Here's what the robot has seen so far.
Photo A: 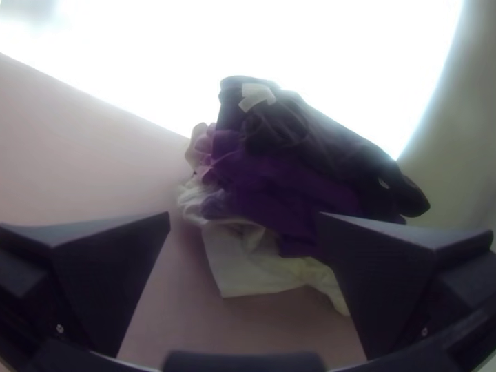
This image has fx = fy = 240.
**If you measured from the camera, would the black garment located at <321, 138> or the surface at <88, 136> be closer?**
black garment located at <321, 138>

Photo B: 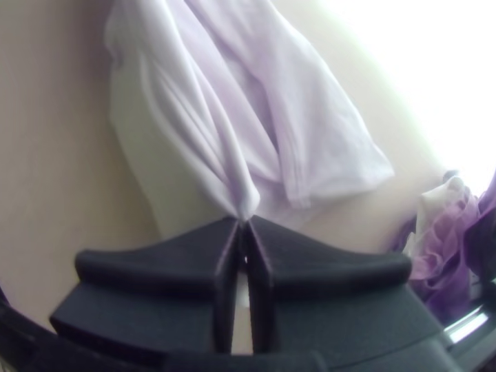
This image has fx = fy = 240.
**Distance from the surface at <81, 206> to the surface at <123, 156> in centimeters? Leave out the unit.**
6.6

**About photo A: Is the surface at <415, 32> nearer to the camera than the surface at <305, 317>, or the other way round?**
surface at <305, 317>

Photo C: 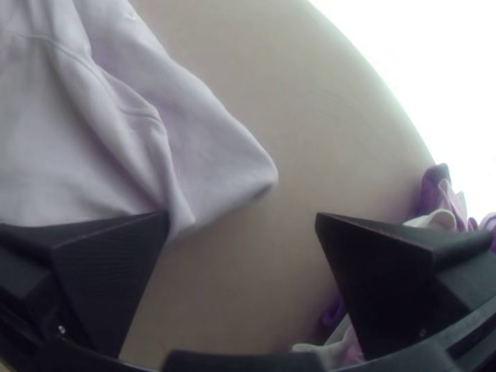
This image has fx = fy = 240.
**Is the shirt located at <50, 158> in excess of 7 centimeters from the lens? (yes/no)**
Yes

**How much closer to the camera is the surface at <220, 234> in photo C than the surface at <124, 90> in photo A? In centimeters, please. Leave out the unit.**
44.4

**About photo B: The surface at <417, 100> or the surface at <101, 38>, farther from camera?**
surface at <417, 100>

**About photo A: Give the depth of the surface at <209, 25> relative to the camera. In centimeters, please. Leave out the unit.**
53.5

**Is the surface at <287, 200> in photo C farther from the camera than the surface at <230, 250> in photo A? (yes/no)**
No

